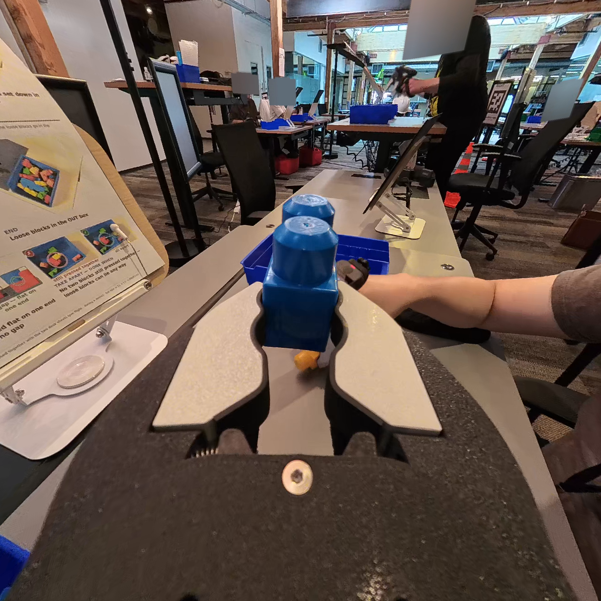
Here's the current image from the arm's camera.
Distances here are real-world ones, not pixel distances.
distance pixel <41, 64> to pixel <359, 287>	3.09 m
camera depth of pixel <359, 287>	0.31 m
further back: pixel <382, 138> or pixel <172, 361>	Pixel <382, 138>
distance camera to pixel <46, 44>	1.87 m
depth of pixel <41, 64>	1.88 m
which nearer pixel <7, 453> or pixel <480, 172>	Pixel <7, 453>
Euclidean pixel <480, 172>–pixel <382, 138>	3.71 m
